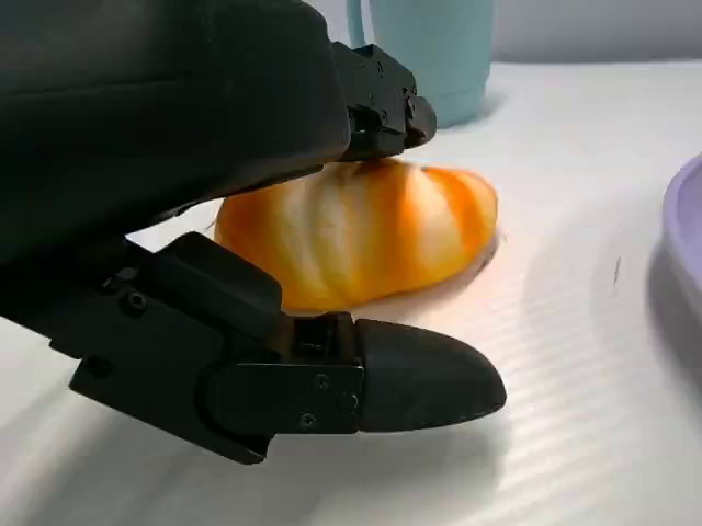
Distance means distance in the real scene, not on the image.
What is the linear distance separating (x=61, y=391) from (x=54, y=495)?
0.044 metres

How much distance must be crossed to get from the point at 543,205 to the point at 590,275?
5.5 centimetres

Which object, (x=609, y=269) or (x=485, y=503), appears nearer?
(x=485, y=503)

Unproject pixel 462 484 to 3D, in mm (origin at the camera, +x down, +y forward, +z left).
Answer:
(55, 107, -26)

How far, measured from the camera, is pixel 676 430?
11.0cm

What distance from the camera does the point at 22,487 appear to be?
12.5 centimetres

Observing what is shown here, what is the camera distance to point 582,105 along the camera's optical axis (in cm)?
30.5

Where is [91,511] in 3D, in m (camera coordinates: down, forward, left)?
(0.067, 0.116, 0.072)

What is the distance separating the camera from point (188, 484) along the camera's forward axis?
4.65 inches

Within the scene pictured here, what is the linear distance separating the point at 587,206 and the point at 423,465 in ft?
0.484

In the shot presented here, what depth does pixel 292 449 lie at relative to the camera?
122 millimetres

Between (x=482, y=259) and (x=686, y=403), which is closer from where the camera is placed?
(x=686, y=403)

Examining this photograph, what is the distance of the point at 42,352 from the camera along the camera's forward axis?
17.4cm

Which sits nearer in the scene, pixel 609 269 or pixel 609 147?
pixel 609 269

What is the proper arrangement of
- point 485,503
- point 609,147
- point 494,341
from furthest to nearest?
point 609,147, point 494,341, point 485,503

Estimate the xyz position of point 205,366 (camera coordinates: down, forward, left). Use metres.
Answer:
(0.019, 0.080, 0.028)

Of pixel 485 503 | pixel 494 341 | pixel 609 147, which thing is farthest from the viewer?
pixel 609 147

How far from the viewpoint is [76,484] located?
0.403 feet

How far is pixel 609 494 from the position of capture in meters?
0.100

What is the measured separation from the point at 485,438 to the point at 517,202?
131 millimetres

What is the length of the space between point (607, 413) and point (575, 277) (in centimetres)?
5.9

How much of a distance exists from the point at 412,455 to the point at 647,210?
0.508 feet

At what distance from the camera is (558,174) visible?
0.747ft
